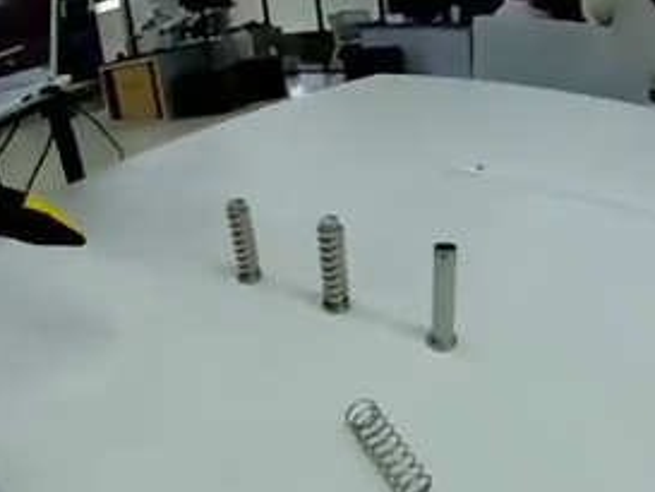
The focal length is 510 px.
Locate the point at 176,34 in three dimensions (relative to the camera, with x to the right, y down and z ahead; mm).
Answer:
(-1578, -2353, 5049)

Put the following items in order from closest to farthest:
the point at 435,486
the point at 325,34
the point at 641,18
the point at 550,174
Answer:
the point at 435,486, the point at 550,174, the point at 641,18, the point at 325,34

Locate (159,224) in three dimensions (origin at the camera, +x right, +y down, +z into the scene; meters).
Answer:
(-0.160, -0.023, 0.469)

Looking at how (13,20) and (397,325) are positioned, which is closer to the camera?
(397,325)

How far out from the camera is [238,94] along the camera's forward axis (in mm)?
5015

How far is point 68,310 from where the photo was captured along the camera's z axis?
33.9 cm

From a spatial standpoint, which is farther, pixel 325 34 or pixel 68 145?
pixel 325 34

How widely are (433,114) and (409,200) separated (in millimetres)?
374

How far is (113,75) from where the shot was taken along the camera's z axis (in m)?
4.915

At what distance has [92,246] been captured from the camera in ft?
1.445

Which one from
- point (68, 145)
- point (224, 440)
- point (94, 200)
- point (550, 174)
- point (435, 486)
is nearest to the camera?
point (435, 486)

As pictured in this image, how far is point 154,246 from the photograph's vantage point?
42.2cm

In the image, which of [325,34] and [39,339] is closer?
[39,339]

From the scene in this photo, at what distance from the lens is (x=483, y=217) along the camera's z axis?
417 millimetres

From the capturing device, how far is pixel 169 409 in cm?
24.0

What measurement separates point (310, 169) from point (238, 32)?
5157 mm

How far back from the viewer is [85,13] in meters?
5.169

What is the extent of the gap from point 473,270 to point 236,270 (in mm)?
169

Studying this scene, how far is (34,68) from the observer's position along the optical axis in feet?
1.824

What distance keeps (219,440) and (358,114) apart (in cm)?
68.5

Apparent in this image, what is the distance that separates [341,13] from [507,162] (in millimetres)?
5548

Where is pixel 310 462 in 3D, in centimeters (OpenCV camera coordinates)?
(-0.6, 9.2, 20.4)

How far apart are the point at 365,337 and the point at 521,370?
0.089 metres
